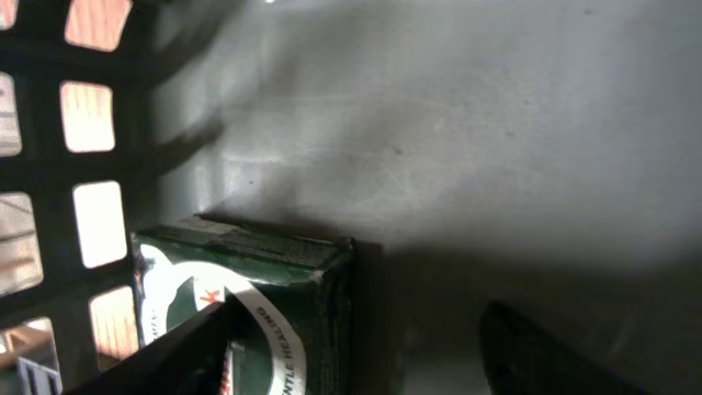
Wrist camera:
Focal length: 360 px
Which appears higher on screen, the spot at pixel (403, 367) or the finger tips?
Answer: The finger tips
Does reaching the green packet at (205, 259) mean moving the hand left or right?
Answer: Left
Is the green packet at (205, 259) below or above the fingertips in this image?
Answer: Above
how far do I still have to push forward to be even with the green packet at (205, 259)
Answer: 0.8 centimeters
